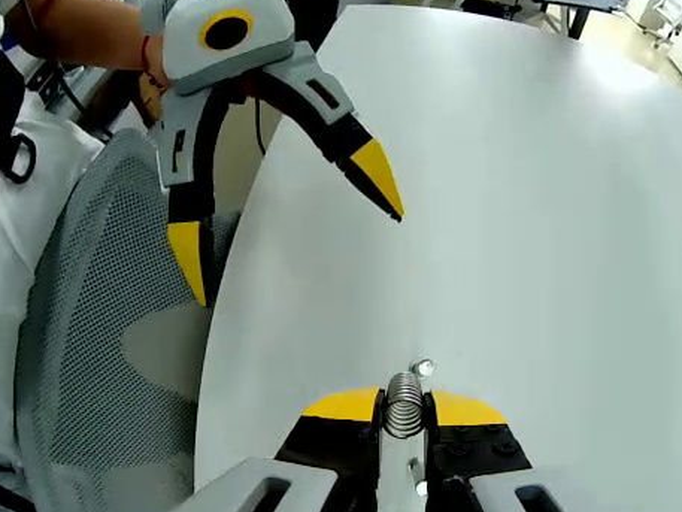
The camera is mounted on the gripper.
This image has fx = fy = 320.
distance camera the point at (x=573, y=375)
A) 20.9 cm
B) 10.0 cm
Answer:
A) 20.9 cm
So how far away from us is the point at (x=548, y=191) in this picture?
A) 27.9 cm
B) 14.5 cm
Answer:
A) 27.9 cm
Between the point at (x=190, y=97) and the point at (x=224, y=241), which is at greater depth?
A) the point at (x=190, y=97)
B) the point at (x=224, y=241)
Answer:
B) the point at (x=224, y=241)
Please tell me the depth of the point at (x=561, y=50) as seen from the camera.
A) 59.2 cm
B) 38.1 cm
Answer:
B) 38.1 cm
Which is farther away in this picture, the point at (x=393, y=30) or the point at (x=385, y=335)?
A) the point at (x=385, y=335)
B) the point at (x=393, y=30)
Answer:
B) the point at (x=393, y=30)
